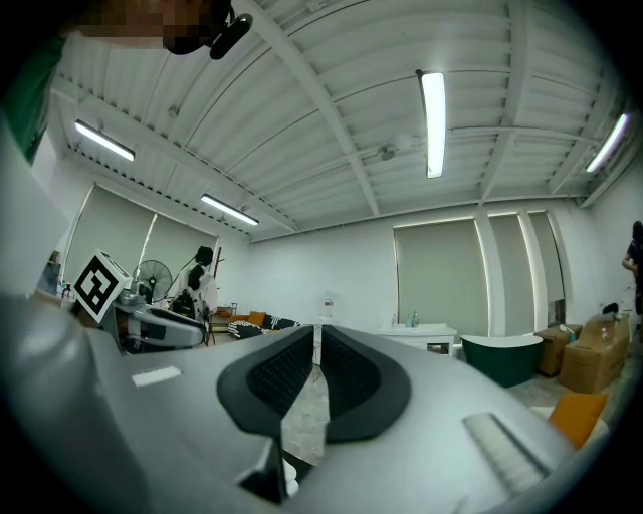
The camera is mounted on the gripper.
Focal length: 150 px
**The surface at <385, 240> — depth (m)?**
2.690 metres

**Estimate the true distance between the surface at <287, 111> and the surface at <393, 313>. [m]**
3.032 metres

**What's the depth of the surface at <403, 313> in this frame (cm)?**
219.8 centimetres

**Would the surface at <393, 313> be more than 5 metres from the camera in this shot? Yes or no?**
no

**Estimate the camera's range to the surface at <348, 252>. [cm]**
297.3 centimetres

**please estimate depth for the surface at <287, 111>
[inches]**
46.9 inches

